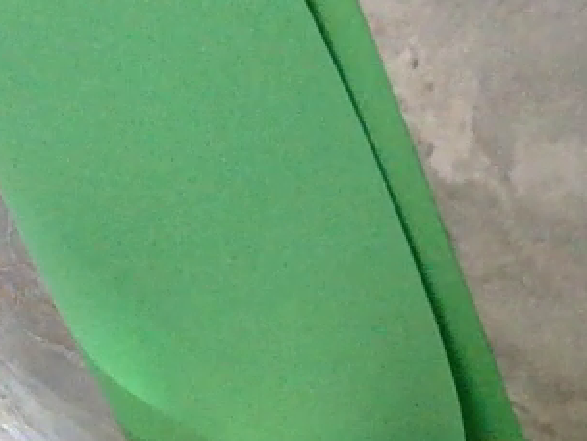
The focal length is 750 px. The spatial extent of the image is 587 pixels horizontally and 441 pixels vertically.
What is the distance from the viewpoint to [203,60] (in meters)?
0.082

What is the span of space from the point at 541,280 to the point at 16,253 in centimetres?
13.5

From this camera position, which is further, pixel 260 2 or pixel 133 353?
pixel 133 353

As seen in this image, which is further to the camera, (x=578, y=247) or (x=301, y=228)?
(x=301, y=228)

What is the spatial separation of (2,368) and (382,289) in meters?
0.172

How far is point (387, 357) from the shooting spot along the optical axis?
0.075 metres

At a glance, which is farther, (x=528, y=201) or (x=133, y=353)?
(x=133, y=353)

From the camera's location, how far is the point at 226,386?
0.343ft

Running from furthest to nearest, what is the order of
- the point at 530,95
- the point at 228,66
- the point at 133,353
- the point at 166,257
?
1. the point at 133,353
2. the point at 166,257
3. the point at 228,66
4. the point at 530,95

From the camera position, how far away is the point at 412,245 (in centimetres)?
6.7

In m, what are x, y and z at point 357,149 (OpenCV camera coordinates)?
(0.006, -0.006, 0.068)

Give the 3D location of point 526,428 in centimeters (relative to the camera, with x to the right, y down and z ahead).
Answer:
(2.1, 1.9, 6.5)

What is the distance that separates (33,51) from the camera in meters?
0.111

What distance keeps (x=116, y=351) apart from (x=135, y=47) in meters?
0.061

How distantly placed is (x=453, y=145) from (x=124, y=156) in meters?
0.053

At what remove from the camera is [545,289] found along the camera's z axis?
5.9 centimetres

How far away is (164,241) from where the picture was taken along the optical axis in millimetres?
103

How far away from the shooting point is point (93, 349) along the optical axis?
5.56 inches

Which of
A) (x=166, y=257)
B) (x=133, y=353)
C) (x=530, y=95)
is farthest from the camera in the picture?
(x=133, y=353)

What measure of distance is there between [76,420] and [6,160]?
2.75 inches

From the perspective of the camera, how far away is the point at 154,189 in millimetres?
99

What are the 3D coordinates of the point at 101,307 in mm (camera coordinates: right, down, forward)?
(-32, 15, 129)

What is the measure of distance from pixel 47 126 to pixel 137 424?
5.6cm
